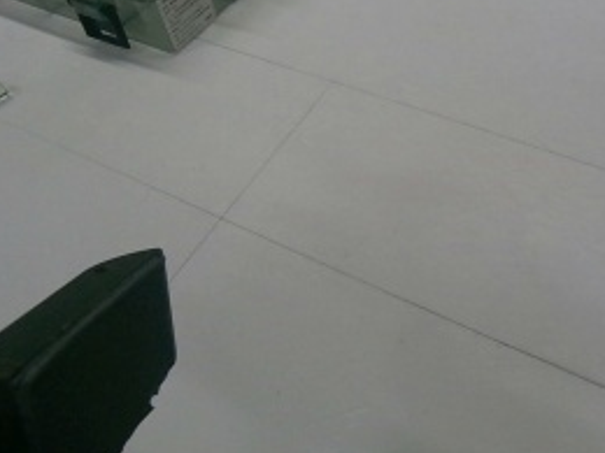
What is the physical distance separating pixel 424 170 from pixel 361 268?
2.16 inches

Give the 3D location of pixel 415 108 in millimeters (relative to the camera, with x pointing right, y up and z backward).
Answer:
(54, 57, -238)

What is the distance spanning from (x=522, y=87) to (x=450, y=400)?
0.157 metres

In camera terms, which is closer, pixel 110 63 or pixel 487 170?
pixel 487 170

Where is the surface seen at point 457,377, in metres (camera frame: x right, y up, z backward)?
(0.053, -0.051, -0.165)

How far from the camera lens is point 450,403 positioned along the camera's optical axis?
0.161 metres

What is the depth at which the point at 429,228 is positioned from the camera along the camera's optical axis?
0.654 feet

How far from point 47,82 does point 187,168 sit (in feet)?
0.350

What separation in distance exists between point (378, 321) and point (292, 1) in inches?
8.11

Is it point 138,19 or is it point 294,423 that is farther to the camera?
point 138,19

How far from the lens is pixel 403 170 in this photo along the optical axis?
0.714 feet

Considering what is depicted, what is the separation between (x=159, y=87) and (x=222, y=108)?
0.039m

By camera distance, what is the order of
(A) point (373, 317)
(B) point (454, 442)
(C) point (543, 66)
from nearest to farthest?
(B) point (454, 442) → (A) point (373, 317) → (C) point (543, 66)

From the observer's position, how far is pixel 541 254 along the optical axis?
0.607 ft

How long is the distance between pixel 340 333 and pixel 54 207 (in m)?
0.140

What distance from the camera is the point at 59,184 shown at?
0.243m

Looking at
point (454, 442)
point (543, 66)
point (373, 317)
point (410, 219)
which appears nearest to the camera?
point (454, 442)

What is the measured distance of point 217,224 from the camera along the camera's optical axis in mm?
217

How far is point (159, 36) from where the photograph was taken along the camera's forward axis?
10.87 inches

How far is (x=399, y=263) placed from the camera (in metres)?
0.193

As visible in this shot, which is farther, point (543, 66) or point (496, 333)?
point (543, 66)

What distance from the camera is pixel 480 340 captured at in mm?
171

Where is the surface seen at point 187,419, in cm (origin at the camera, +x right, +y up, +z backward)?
(-3.8, -6.5, -17.3)
